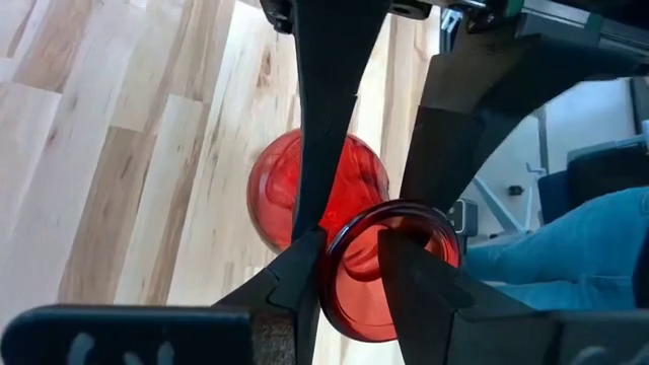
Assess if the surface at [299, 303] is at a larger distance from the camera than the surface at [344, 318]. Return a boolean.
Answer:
false
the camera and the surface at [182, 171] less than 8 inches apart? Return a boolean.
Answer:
false
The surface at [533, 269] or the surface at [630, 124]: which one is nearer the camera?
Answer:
the surface at [533, 269]
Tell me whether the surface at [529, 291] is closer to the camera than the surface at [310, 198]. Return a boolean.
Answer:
false
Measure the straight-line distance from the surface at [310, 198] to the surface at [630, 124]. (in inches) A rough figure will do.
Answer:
133 inches
